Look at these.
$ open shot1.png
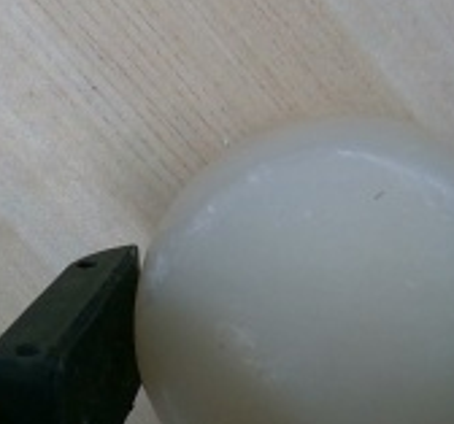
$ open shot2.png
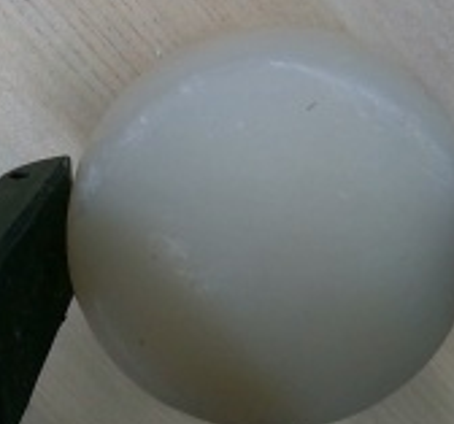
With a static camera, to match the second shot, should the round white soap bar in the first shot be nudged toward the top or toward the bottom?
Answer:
toward the top
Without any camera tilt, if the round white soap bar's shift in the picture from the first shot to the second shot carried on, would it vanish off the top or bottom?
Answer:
top
